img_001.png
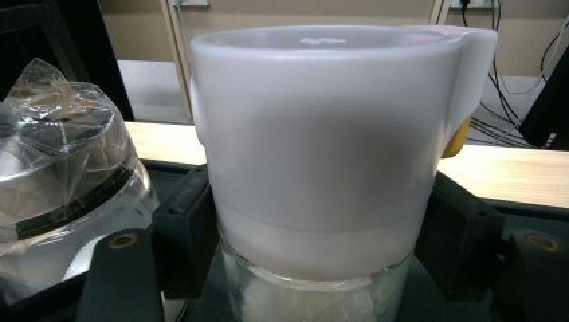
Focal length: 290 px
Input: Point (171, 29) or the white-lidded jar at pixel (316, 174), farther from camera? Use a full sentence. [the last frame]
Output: Of point (171, 29) and the white-lidded jar at pixel (316, 174), the one sitting further away is point (171, 29).
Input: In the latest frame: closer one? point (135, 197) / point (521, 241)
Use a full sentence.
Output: From the camera's viewpoint, the closer of point (135, 197) and point (521, 241) is point (521, 241).
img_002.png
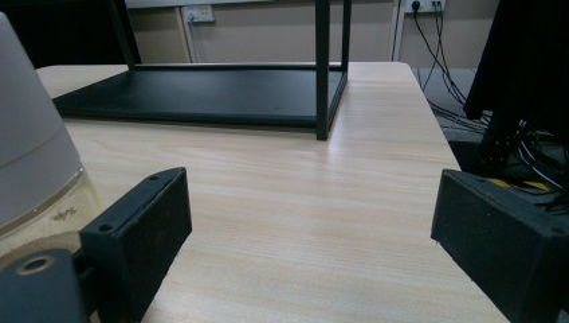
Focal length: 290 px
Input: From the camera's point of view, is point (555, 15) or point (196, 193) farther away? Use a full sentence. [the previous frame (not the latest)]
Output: Checking point (196, 193) against point (555, 15), the farther from the camera turns out to be point (555, 15).
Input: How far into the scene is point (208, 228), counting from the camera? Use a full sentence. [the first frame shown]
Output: Point (208, 228) appears at a camera distance of 0.077 m.
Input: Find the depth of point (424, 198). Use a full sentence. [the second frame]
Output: The depth of point (424, 198) is 0.199 m.
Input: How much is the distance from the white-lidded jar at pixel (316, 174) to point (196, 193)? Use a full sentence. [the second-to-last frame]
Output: The straight-line distance between the white-lidded jar at pixel (316, 174) and point (196, 193) is 0.040 m.
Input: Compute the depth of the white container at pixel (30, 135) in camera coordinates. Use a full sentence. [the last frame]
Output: The camera is separated from the white container at pixel (30, 135) by 0.080 m.
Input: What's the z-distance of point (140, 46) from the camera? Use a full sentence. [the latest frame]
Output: The camera sees point (140, 46) at a depth of 1.831 m.
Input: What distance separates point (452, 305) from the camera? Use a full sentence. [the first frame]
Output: From the lens, point (452, 305) is about 0.146 m away.
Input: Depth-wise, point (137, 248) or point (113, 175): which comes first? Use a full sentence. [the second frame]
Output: Of point (137, 248) and point (113, 175), the lower depth value goes to point (137, 248).
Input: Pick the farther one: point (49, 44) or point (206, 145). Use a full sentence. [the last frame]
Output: Of point (49, 44) and point (206, 145), the one sitting further away is point (49, 44).
